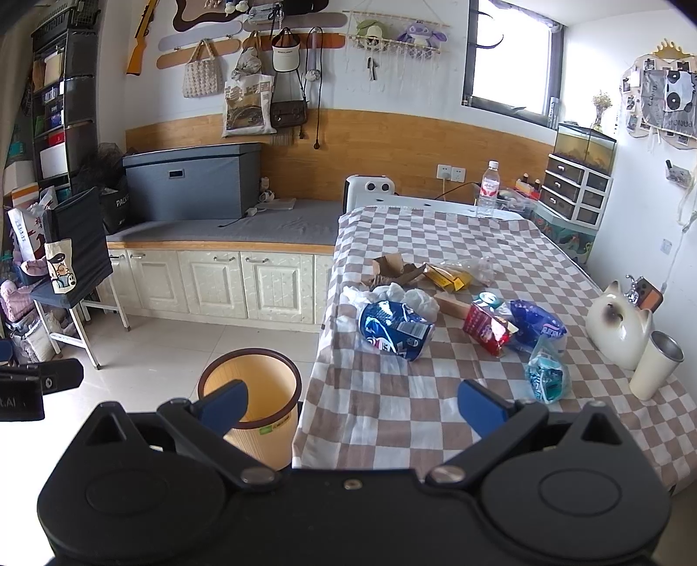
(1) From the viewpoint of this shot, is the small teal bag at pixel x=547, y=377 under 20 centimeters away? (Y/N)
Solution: N.
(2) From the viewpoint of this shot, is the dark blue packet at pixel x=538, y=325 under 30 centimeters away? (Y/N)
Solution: N.
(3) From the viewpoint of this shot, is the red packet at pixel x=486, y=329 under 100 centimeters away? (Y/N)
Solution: Y.
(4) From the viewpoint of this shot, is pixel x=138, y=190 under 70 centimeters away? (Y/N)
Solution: N.
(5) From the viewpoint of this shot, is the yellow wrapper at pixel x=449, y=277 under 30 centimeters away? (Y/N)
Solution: N.
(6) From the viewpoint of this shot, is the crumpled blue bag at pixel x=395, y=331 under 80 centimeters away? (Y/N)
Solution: Y.
